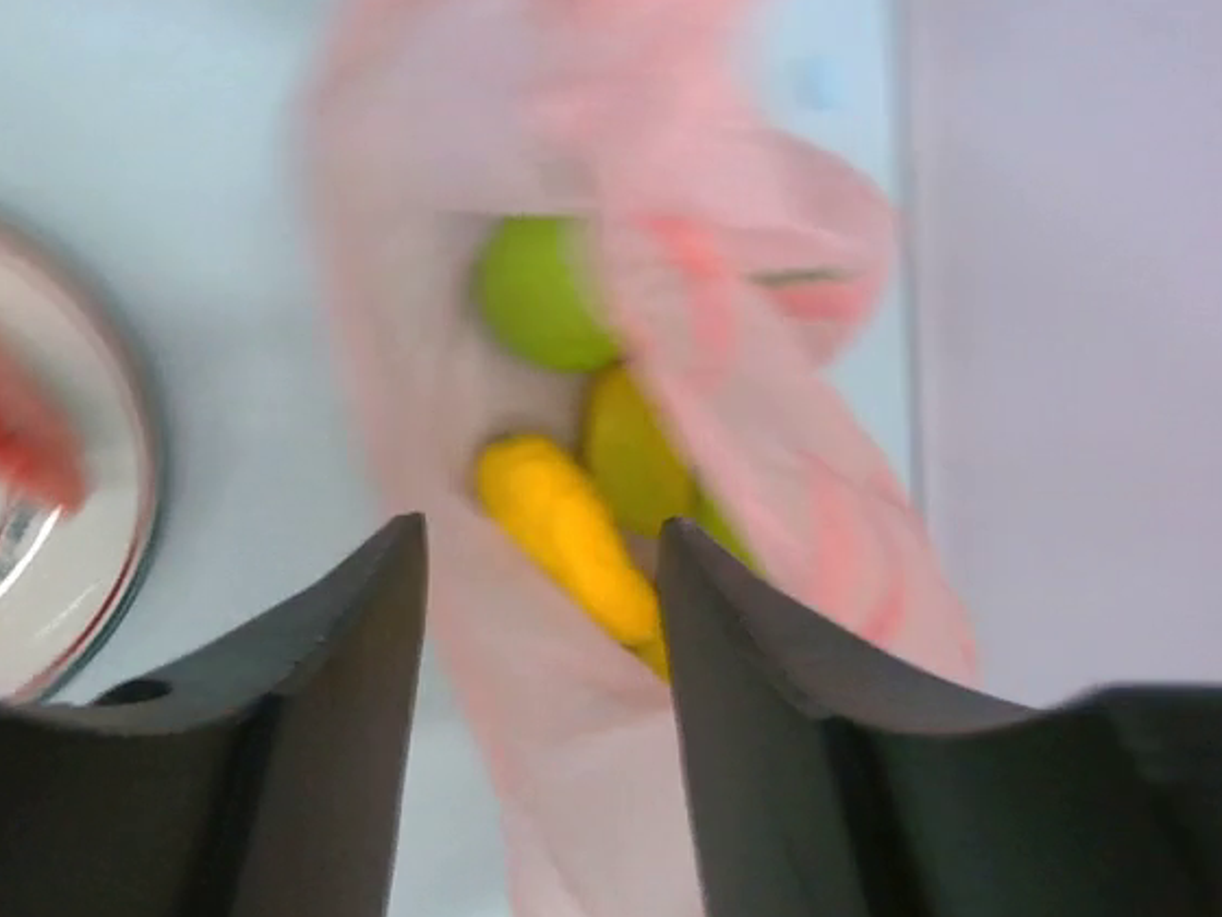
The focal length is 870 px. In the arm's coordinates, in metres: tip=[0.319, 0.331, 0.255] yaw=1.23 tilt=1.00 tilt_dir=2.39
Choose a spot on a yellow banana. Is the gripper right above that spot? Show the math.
Yellow banana: at (572, 531)
Where the gripper would land: (227, 462)
Error right in the picture ≈ 0.138 m
Error up in the picture ≈ -0.034 m
Picture right, in the arm's axes = (cos(yaw), sin(yaw)) = (cos(1.23), sin(1.23)) = (0.334, 0.942)
Picture up, in the arm's axes = (-sin(yaw), cos(yaw)) = (-0.942, 0.334)
Move = error right × picture right + error up × picture up = 0.138 × (0.334, 0.942) + (-0.034) × (-0.942, 0.334) = (0.078, 0.119) m
New position = tip + move = (0.319, 0.331) + (0.078, 0.119) = (0.397, 0.450) m
Distance to move = √(0.078² + 0.119²) = 0.142 m
Lined up (within 0.02 m)? 0.142 ≥ 0.02, so no
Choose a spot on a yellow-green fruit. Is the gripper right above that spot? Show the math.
Yellow-green fruit: at (638, 442)
Where the gripper would land: (227, 462)
Error right in the picture ≈ 0.175 m
Error up in the picture ≈ 0.006 m
Picture right, in the arm's axes = (cos(yaw), sin(yaw)) = (cos(1.23), sin(1.23)) = (0.334, 0.942)
Picture up, in the arm's axes = (-sin(yaw), cos(yaw)) = (-0.942, 0.334)
Move = error right × picture right + error up × picture up = 0.175 × (0.334, 0.942) + 0.006 × (-0.942, 0.334) = (0.053, 0.167) m
New position = tip + move = (0.319, 0.331) + (0.053, 0.167) = (0.372, 0.498) m
Distance to move = √(0.053² + 0.167²) = 0.175 m
Lined up (within 0.02 m)? 0.175 ≥ 0.02, so no
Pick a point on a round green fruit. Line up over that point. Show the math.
Round green fruit: at (540, 289)
Where the gripper would land: (227, 462)
Error right in the picture ≈ 0.122 m
Error up in the picture ≈ 0.073 m
Picture right, in the arm's axes = (cos(yaw), sin(yaw)) = (cos(1.23), sin(1.23)) = (0.334, 0.942)
Picture up, in the arm's axes = (-sin(yaw), cos(yaw)) = (-0.942, 0.334)
Move = error right × picture right + error up × picture up = 0.122 × (0.334, 0.942) + 0.073 × (-0.942, 0.334) = (-0.028, 0.139) m
New position = tip + move = (0.319, 0.331) + (-0.028, 0.139) = (0.291, 0.470) m
Distance to move = √((-0.028)² + 0.139²) = 0.142 m
Lined up before the move (within 0.02 m)? 0.142 ≥ 0.02, so no
